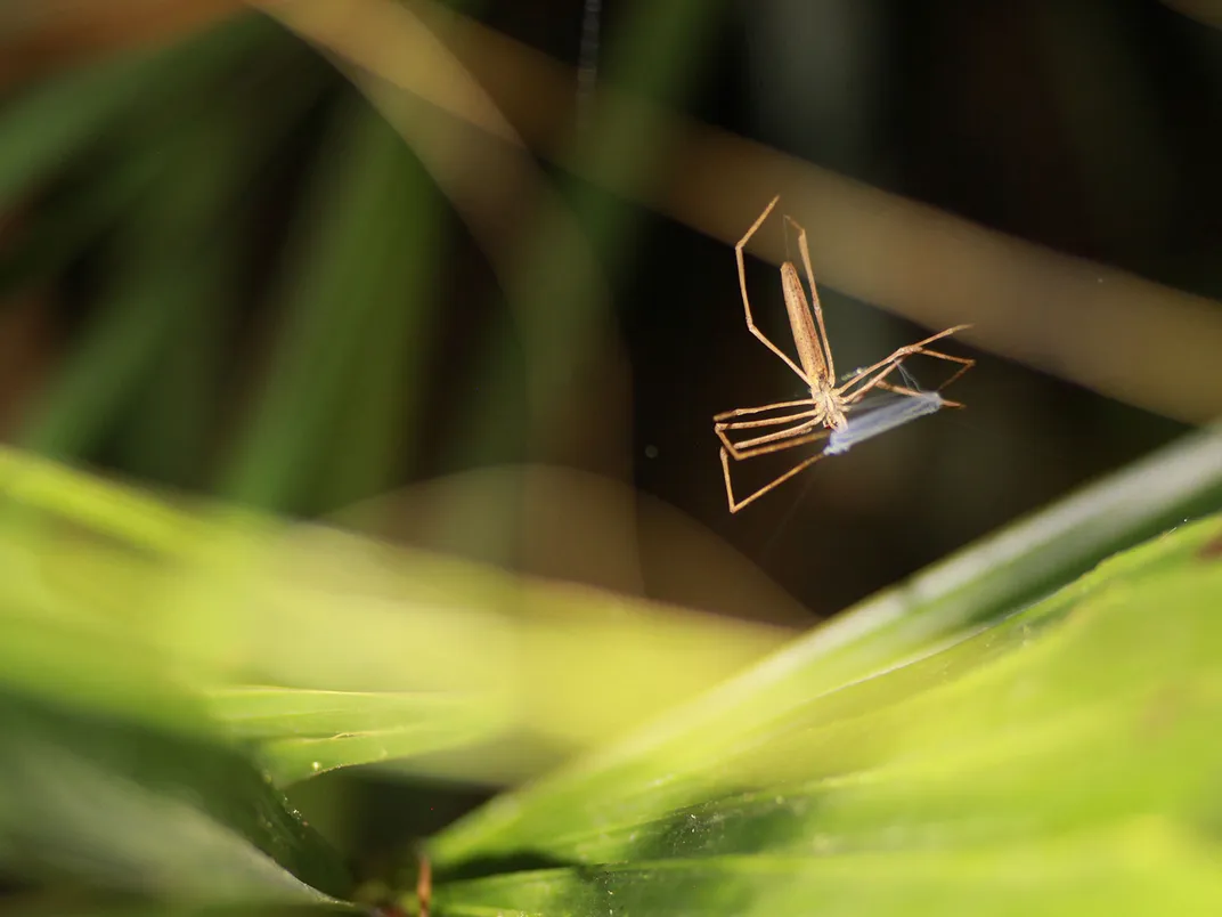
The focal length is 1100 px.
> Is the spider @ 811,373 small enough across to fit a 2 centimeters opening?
No.
